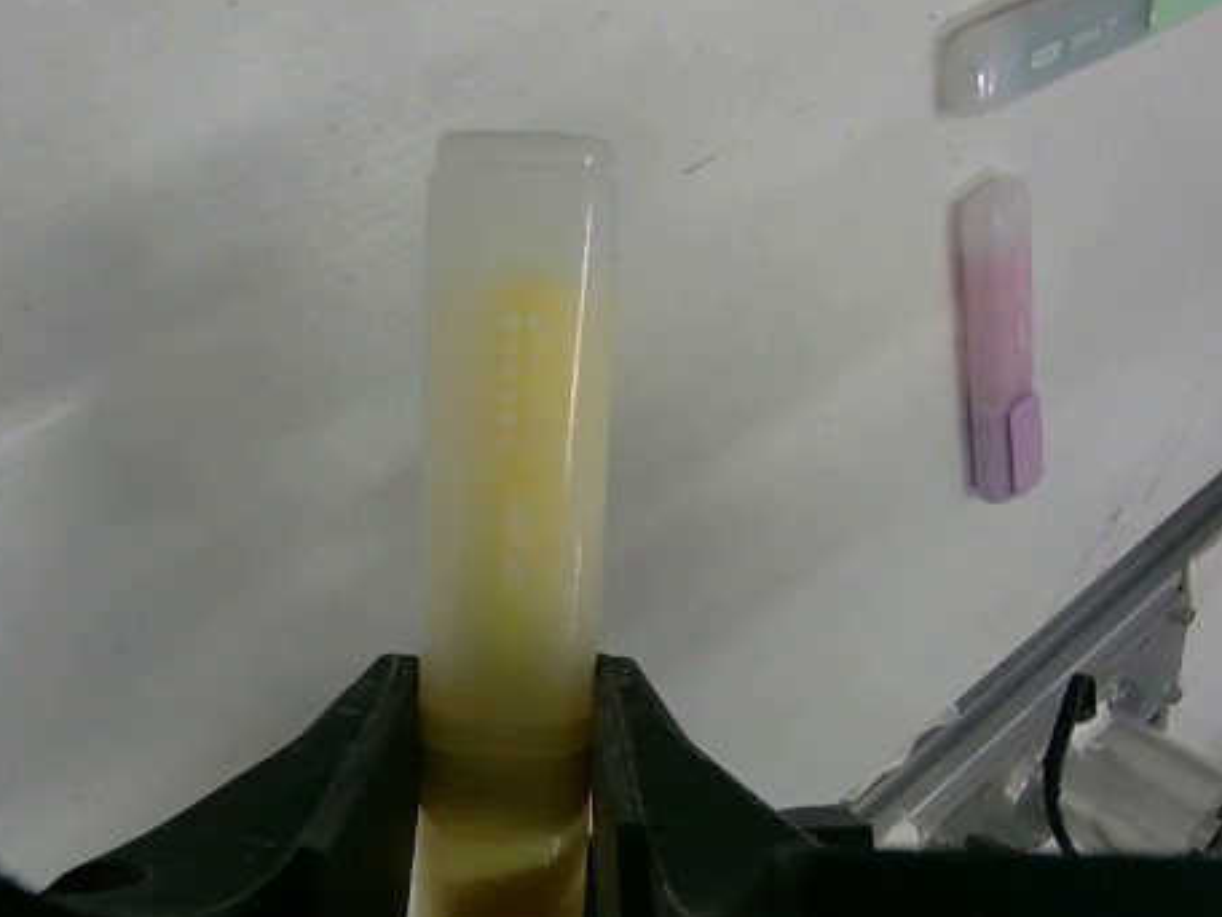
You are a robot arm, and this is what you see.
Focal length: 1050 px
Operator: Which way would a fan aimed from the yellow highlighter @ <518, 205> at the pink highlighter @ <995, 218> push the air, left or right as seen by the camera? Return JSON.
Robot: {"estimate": "right"}
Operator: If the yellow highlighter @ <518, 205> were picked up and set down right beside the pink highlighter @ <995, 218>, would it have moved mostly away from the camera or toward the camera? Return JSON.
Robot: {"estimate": "away from the camera"}
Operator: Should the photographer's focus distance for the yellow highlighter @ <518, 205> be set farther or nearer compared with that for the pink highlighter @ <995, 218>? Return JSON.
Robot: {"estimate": "nearer"}
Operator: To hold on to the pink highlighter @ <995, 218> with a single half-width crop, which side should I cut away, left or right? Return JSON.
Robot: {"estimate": "left"}
